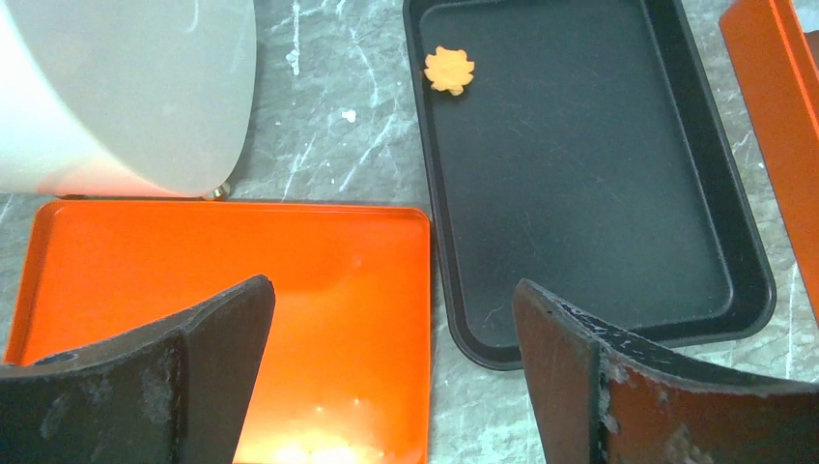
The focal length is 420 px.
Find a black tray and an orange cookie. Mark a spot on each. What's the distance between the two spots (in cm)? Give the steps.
Black tray: at (589, 203), depth ≈ 34.3 cm
Orange cookie: at (447, 72), depth ≈ 35.8 cm
Difference across the image ≈ 16.2 cm
Depth difference = 35.8 - 34.3 = 1.5 cm
Straight-line distance = √(difference across the image² + depth difference²) = √(16.2² + 1.5²) = 16.3 cm
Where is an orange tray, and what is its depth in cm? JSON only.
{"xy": [128, 260], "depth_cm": 33.8}
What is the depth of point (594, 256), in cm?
33.2
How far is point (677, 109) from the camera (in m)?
0.360
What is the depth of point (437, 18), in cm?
38.6
